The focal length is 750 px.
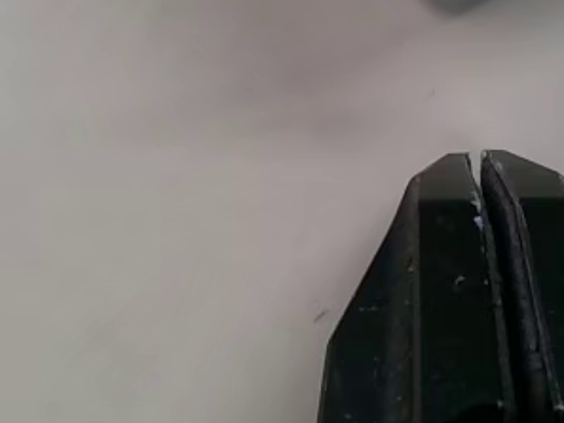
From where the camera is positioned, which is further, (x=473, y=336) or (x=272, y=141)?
(x=272, y=141)

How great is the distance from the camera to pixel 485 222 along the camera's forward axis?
0.242ft

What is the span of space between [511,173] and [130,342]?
0.174ft

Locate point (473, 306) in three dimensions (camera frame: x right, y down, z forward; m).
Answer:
(0.017, 0.008, 0.066)

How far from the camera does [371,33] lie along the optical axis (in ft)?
0.378

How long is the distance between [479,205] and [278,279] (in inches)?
1.37

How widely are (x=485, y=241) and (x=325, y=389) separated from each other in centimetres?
2.1

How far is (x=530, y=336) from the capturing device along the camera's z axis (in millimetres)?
62

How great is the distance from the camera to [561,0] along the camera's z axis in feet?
0.376

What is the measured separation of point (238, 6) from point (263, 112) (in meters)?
0.020

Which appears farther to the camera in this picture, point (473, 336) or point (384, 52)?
point (384, 52)

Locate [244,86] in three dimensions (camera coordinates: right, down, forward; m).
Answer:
(-0.006, -0.019, 0.113)

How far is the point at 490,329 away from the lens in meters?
0.064

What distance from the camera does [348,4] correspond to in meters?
0.118

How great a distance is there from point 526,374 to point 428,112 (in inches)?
2.21

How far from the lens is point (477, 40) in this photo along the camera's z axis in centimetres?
11.4

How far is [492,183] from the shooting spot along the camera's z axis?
80mm

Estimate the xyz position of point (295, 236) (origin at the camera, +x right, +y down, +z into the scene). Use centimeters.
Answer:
(0.2, 0.3, 10.4)

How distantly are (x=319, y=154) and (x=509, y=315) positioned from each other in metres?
0.048

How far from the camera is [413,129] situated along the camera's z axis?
109mm
